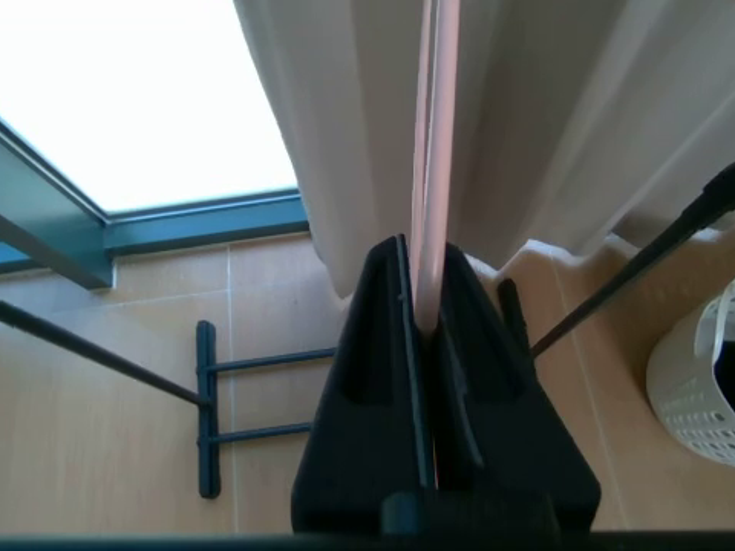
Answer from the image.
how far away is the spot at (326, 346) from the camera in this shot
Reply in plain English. The spot at (326, 346) lies at roughly 120.0 cm from the camera.
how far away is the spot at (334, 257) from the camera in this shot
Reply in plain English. The spot at (334, 257) lies at roughly 101.1 cm from the camera.
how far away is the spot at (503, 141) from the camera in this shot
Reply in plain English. The spot at (503, 141) lies at roughly 80.8 cm from the camera.
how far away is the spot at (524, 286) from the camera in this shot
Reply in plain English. The spot at (524, 286) lies at roughly 124.3 cm from the camera.
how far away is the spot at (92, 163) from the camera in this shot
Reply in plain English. The spot at (92, 163) lies at roughly 107.7 cm from the camera.
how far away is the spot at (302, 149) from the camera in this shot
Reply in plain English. The spot at (302, 149) lies at roughly 68.6 cm from the camera.
